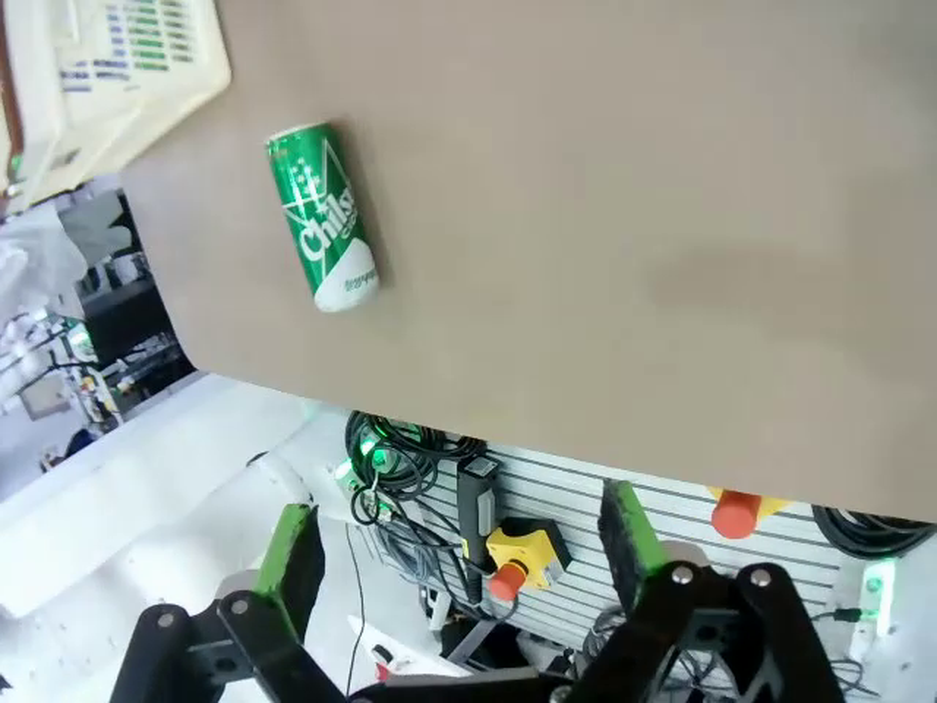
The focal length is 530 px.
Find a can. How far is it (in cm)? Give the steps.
Pixel: (322, 217)
Opposite edges: (289, 228), (358, 207)
Size in pixels = sqrt((358 - 289)^2 + (228 - 207)^2) = 72 px
Actual size: about 5.2 cm
Distance = focal length * actual size / size in pixels = 530 * 5.2 / 72 = 38.3 cm
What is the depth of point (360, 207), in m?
0.38
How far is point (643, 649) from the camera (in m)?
0.08
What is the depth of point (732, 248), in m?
0.24
